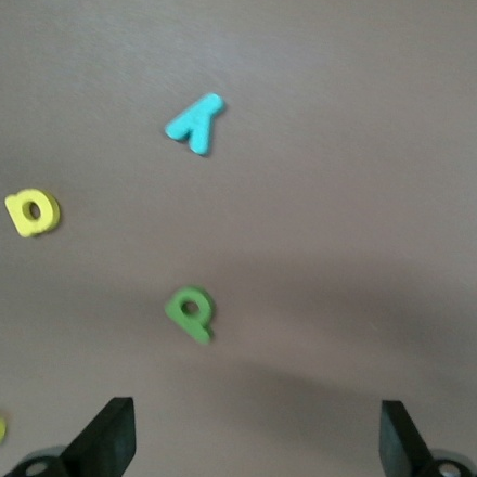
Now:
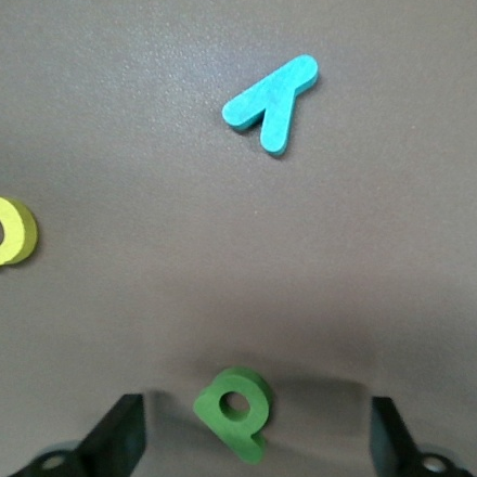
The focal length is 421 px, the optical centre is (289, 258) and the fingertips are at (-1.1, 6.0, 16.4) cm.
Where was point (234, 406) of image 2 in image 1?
[190, 309]
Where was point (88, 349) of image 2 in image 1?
[98, 282]
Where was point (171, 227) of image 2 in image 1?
[143, 202]
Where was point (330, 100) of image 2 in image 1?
[233, 119]
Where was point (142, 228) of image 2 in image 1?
[125, 204]
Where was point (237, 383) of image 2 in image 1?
[190, 294]
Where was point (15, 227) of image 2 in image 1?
[47, 208]
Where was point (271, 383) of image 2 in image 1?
[211, 294]
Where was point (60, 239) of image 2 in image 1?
[74, 213]
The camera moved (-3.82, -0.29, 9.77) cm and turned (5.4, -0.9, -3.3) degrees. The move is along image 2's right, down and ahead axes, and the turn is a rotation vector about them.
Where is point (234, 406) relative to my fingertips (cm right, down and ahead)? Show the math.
Match in image 1: (190, 309)
Lens distortion: small
Without the rotation = (190, 309) rotated by (-5.4, 0.9, 3.3) degrees = (192, 344)
Parallax in y = 344 − 406 = -62 px
Pixels from centre = 344 − 258 = 86 px
Depth = (focal length × move down − pixels from centre × move ahead) ÷ parallax = (421 × (-0.29) − 86 × 9.77) ÷ (-62) = (-122.09 − 840.22) ÷ (-62) = -962.31 ÷ (-62) = 15.5 cm
Right of the camera = (x − centre x) × depth ÷ focal length = (234 − 289) × 15.5 ÷ 421 = -2.0 cm
Down from the camera = (y − centre y) × depth ÷ focal length = (406 − 258) × 15.5 ÷ 421 = 5.4 cm
Offset = (right, down, depth) − fingertips = (-2.0, 5.4, 15.5) − (-1.1, 6.0, 16.4) = (-0.9, -0.6, -0.9) cm
Would the fingertips close on that exact spot? yes
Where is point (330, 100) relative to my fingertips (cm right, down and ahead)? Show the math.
Match in image 1: (233, 119)
Lens distortion: small
Without the rotation = (233, 119) rotated by (-5.4, 0.9, 3.3) degrees = (248, 159)
Parallax in x = 248 − 330 = -82 px
Pixels from centre = 248 − 289 = -41 px
Depth = (focal length × move right − pixels from centre × move ahead) ÷ parallax = (421 × (-3.82) − (-41) × 9.77) ÷ (-82) = (-1608.22 − (-400.57)) ÷ (-82) = -1207.65 ÷ (-82) = 14.7 cm
Right of the camera = (x − centre x) × depth ÷ focal length = (330 − 289) × 14.7 ÷ 421 = 1.4 cm
Down from the camera = (y − centre y) × depth ÷ focal length = (100 − 258) × 14.7 ÷ 421 = -5.5 cm
Offset = (right, down, depth) − fingertips = (1.4, -5.5, 14.7) − (-1.1, 6.0, 16.4) = (2.5, -11.5, -1.7) cm
Would the fingertips close on that exact spot? no
